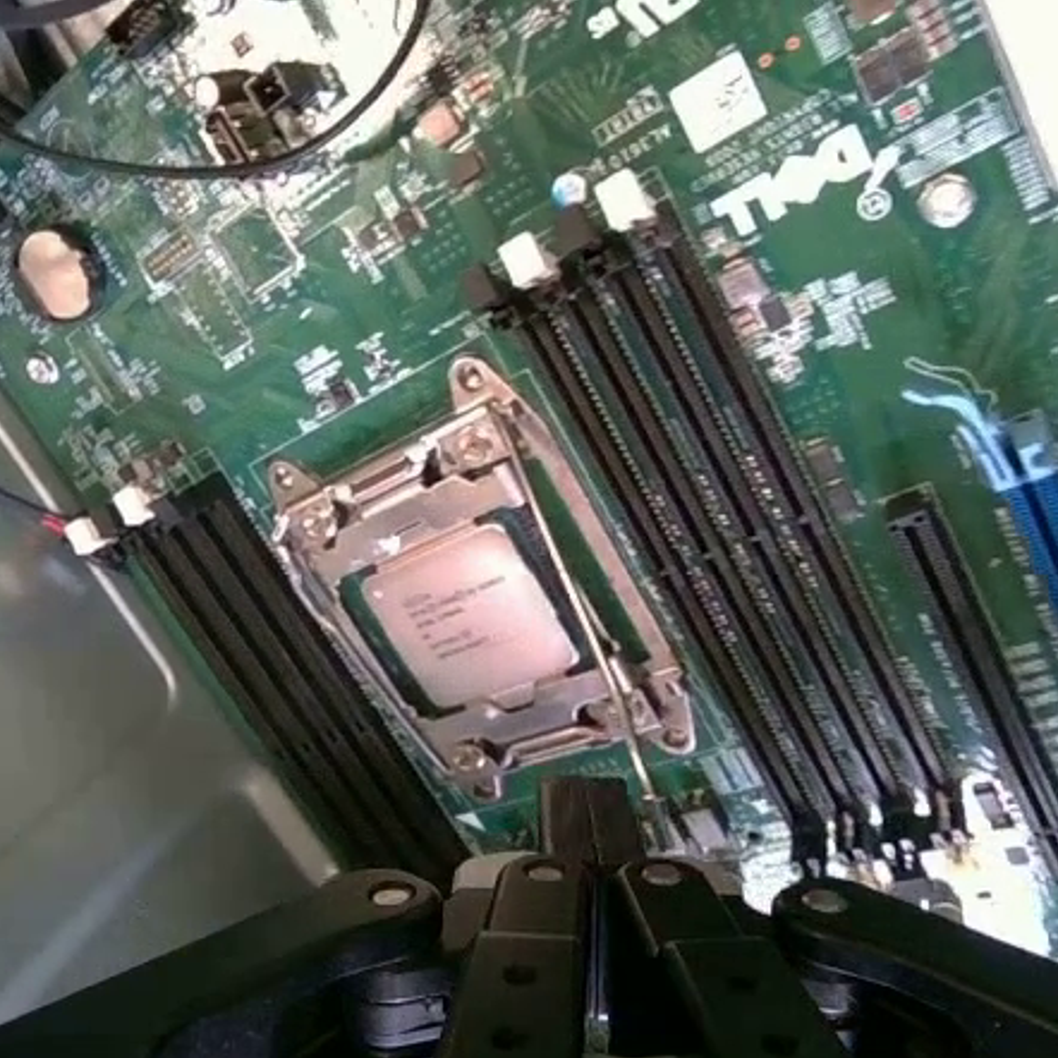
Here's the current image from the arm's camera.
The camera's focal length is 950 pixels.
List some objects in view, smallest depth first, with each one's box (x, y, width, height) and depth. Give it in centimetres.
- black PCIe slot: [649, 203, 313, 628]; 18.1 cm
- black RAM slot: [563, 275, 304, 575]; 19.2 cm
- black PCIe slot: [589, 261, 321, 558]; 19.5 cm
- black PCIe slot: [488, 294, 345, 570]; 19.7 cm
- black RAM slot: [124, 476, 345, 410]; 25.5 cm

